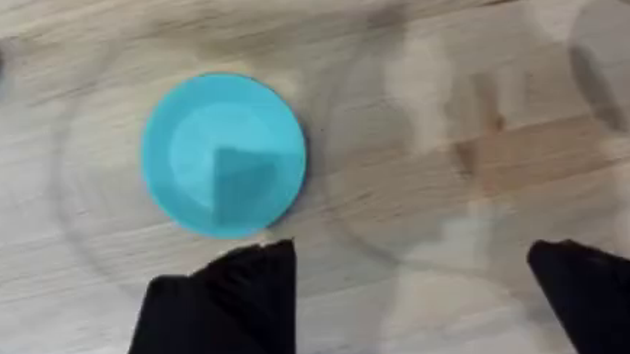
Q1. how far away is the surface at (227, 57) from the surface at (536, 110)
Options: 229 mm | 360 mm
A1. 229 mm

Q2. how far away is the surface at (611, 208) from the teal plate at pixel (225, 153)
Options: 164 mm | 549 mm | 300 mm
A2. 300 mm

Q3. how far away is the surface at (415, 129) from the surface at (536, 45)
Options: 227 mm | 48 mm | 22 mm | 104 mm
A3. 104 mm

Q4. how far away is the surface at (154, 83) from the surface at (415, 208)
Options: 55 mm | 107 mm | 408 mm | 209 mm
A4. 209 mm

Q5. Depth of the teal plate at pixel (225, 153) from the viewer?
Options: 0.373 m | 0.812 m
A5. 0.373 m

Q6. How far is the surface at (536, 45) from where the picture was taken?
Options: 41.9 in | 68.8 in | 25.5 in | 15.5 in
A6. 15.5 in

